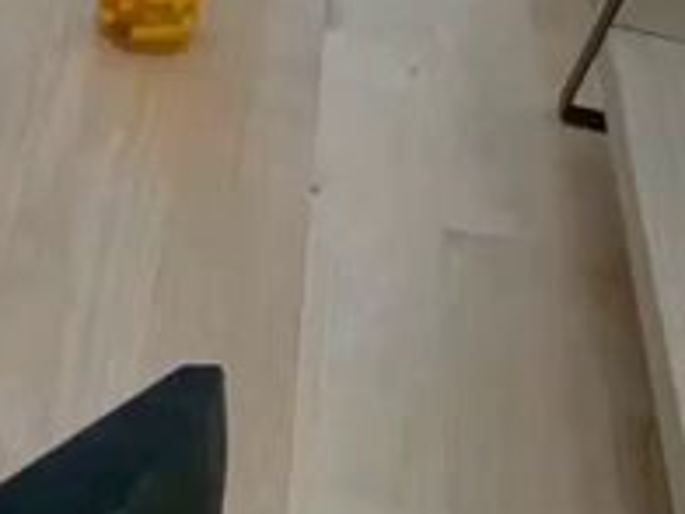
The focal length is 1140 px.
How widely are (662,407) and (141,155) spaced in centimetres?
19.0

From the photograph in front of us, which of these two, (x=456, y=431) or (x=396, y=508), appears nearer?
(x=396, y=508)

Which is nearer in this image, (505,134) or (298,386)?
(298,386)

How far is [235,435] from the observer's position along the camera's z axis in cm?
32.7

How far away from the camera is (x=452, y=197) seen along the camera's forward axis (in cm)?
41.2

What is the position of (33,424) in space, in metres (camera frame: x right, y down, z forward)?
(-0.085, 0.046, 0.315)

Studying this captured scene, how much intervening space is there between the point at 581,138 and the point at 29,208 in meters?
0.217

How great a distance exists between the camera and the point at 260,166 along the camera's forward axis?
0.398 m

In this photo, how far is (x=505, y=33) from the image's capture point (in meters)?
0.484

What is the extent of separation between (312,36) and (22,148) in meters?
0.132

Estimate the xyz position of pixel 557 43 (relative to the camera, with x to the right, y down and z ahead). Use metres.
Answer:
(0.094, -0.094, 0.490)

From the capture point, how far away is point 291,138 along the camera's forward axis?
41.1 centimetres

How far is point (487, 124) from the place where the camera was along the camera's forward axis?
17.45 inches

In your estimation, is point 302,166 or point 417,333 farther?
point 302,166

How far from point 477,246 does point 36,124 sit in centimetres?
15.8

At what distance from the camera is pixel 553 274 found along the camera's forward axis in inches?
15.65

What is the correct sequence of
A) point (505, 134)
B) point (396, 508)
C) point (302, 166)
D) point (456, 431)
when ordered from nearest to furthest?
1. point (396, 508)
2. point (456, 431)
3. point (302, 166)
4. point (505, 134)

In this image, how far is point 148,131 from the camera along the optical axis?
0.396 meters

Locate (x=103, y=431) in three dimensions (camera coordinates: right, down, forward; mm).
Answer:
(-19, 13, 88)

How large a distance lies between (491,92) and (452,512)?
0.193 m

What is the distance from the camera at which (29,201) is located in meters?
0.365

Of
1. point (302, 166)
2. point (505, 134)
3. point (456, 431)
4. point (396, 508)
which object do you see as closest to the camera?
point (396, 508)

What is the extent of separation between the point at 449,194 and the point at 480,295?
0.152 feet
